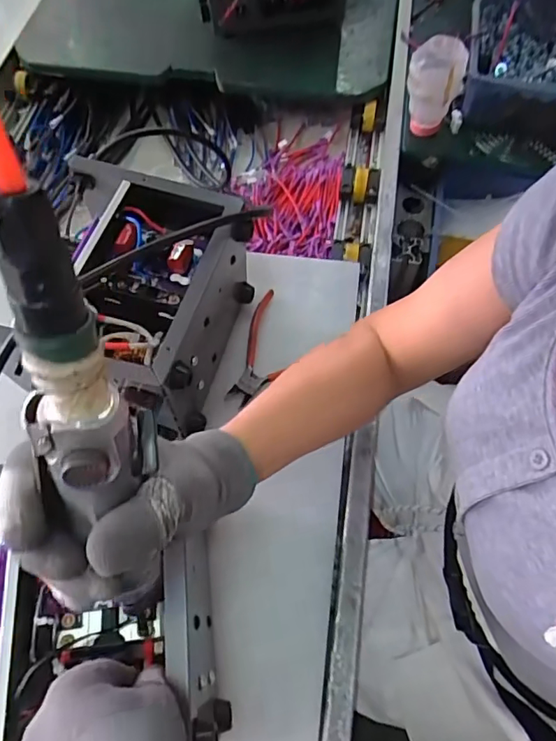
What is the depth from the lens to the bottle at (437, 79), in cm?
69.7
